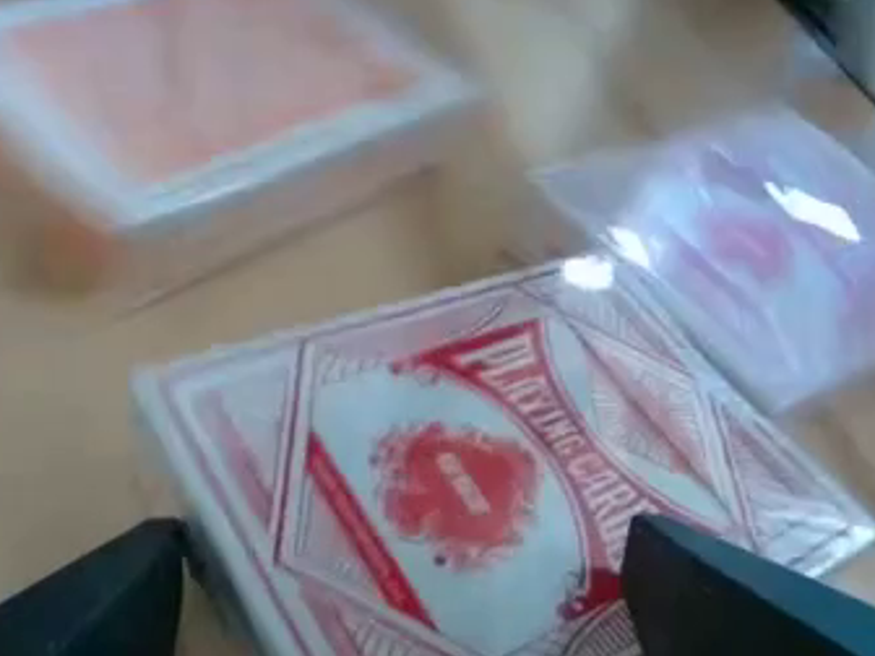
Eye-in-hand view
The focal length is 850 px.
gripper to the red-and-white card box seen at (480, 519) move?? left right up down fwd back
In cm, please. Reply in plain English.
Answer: 0.8 cm right, 0.5 cm up and 0.0 cm back.
